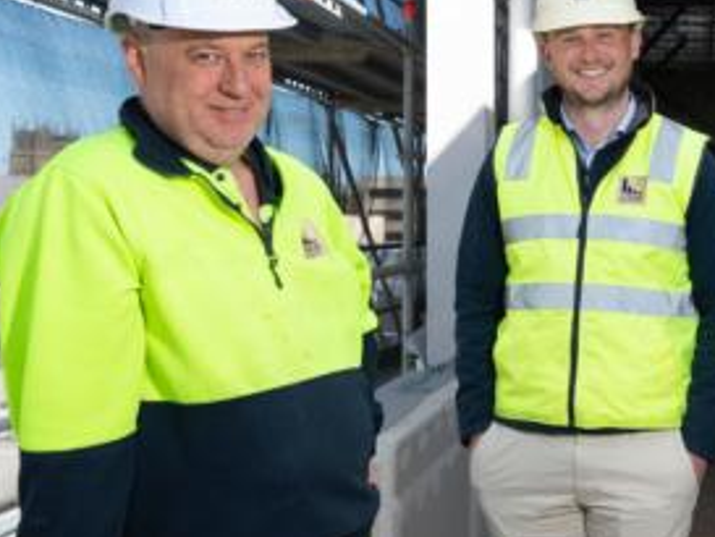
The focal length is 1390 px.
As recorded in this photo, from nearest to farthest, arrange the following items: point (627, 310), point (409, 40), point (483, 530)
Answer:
1. point (627, 310)
2. point (483, 530)
3. point (409, 40)

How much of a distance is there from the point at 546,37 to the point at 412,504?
1434mm

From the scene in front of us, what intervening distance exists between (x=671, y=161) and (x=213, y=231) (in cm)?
126

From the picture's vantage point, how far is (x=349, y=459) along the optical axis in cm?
220

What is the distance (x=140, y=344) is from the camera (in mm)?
1939

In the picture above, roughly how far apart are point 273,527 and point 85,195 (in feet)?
1.84

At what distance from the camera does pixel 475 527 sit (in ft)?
16.2

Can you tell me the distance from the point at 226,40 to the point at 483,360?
1.27 m

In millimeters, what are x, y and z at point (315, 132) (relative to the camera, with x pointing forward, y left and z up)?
(7616, 217, 726)

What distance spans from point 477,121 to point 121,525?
359cm

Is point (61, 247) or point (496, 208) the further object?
point (496, 208)

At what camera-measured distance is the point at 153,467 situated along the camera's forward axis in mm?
2036

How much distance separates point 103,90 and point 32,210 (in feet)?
7.60

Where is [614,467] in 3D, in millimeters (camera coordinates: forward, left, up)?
(2907, -544, -422)

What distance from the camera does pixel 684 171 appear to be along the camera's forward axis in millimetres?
2932

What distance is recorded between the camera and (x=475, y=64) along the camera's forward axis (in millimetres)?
5350

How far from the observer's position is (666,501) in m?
2.89

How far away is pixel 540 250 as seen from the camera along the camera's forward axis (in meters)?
3.00

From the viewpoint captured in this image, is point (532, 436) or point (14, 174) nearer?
point (532, 436)

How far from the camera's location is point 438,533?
424cm

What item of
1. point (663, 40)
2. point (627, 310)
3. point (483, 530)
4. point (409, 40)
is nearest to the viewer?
point (627, 310)

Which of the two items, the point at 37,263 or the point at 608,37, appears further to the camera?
the point at 608,37

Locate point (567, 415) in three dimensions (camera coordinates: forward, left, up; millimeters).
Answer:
(2934, -445, -312)
